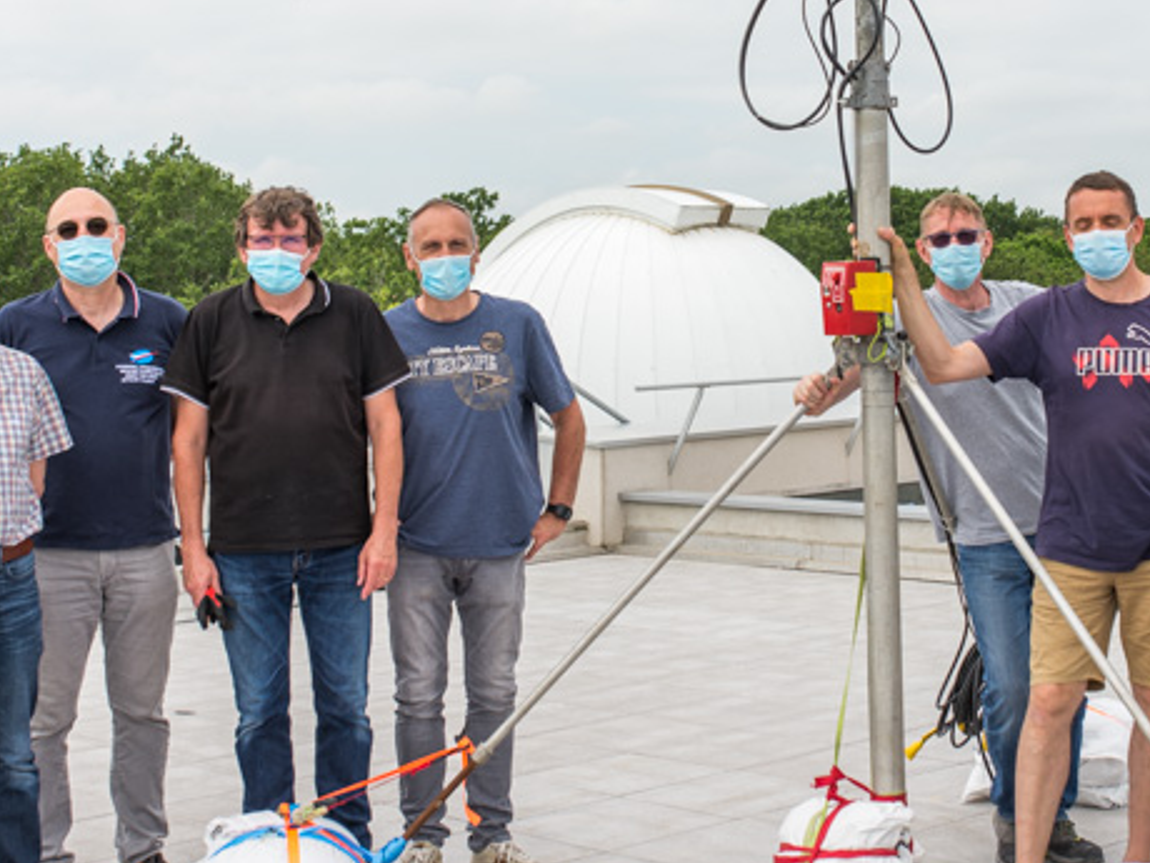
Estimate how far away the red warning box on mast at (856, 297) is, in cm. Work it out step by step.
Opposite edges: (856, 258), (856, 336)
Physical span ≈ 22.0 cm
Apparent span = 336 − 258 = 78 px
Focal length ≈ 1950 px
Distance from the camera = focal length × physical span / apparent span = 1950 × 22.0 / 78 = 550.0 cm
